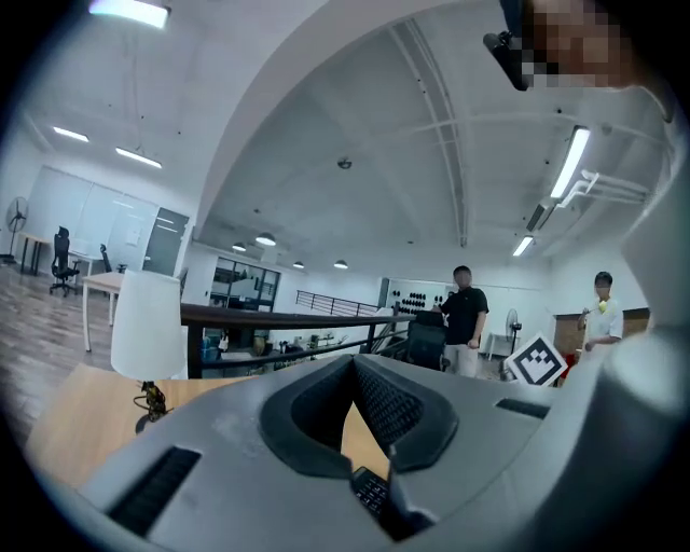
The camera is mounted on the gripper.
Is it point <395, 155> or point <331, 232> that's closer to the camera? Point <395, 155>.
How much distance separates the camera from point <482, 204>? 264 centimeters.
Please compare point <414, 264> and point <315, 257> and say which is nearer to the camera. Point <414, 264>.
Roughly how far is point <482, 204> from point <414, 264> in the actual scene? 280 centimeters.
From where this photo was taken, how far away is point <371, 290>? 596 centimeters.
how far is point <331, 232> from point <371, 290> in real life 253 centimeters.
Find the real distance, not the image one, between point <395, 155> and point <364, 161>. 51 centimeters.
